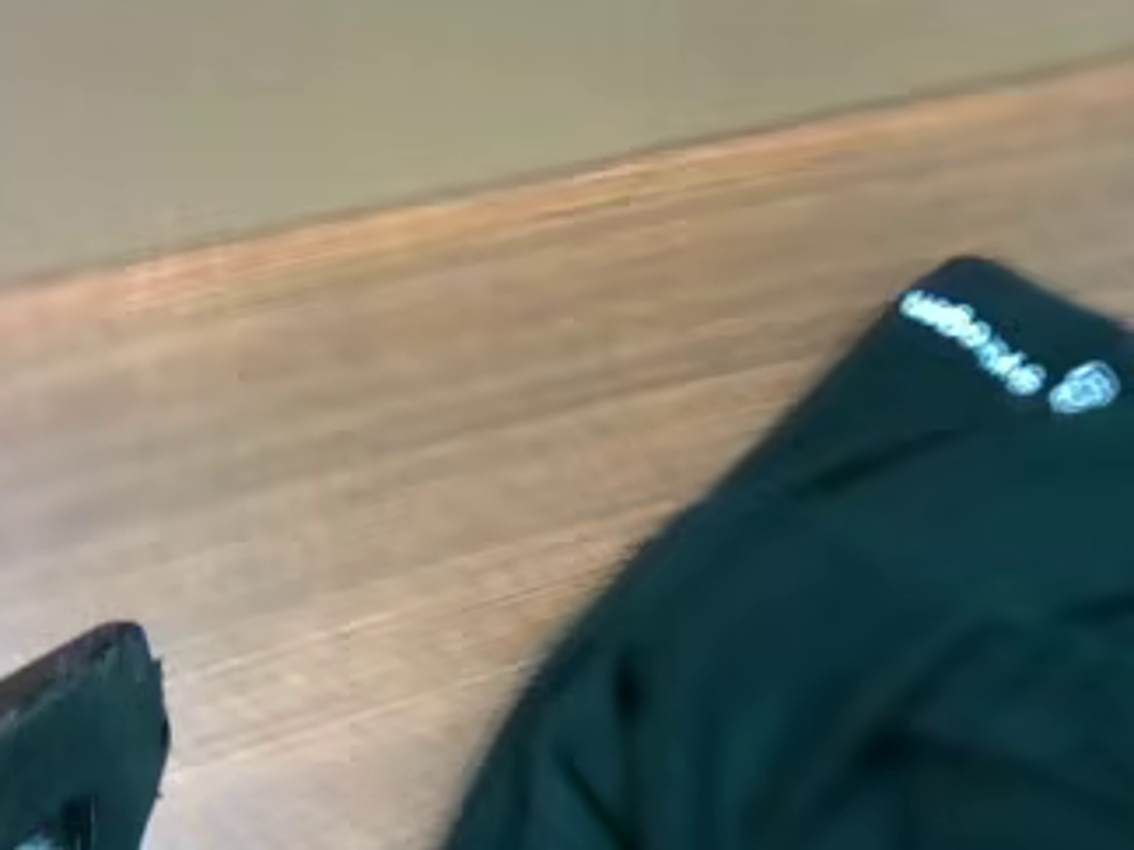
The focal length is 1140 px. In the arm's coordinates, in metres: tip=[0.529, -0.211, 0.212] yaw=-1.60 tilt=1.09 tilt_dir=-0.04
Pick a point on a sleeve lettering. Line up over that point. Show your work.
Sleeve lettering: at (1002, 348)
Where the gripper would land: below the image
Error right in the image ≈ 0.107 m
Error up in the image ≈ 0.170 m
Image right, in the arm's axes = (cos(yaw), sin(yaw)) = (cos(-1.60), sin(-1.60)) = (-0.029, -1.000)
Image up, in the arm's axes = (-sin(yaw), cos(yaw)) = (1.000, -0.029)
Move = error right · image right + error up · image up = 0.107 · (-0.029, -1.000) + 0.170 · (1.000, -0.029) = (0.167, -0.112) m
New position = tip + move = (0.529, -0.211) + (0.167, -0.112) = (0.696, -0.323) m
Length of the move = √(0.167² + (-0.112)²) = 0.201 m
Lined up to begin with (within 0.02 m)? 0.201 ≥ 0.02, so no
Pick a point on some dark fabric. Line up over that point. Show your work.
Dark fabric: at (897, 627)
Where the gripper would land: below the image
Error right in the image ≈ 0.061 m
Error up in the image ≈ 0.075 m
Image right, in the arm's axes = (cos(yaw), sin(yaw)) = (cos(-1.60), sin(-1.60)) = (-0.029, -1.000)
Image up, in the arm's axes = (-sin(yaw), cos(yaw)) = (1.000, -0.029)
Move = error right · image right + error up · image up = 0.061 · (-0.029, -1.000) + 0.075 · (1.000, -0.029) = (0.073, -0.063) m
New position = tip + move = (0.529, -0.211) + (0.073, -0.063) = (0.602, -0.274) m
Length of the move = √(0.073² + (-0.063)²) = 0.096 m
Lined up to begin with (within 0.02 m)? 0.096 ≥ 0.02, so no
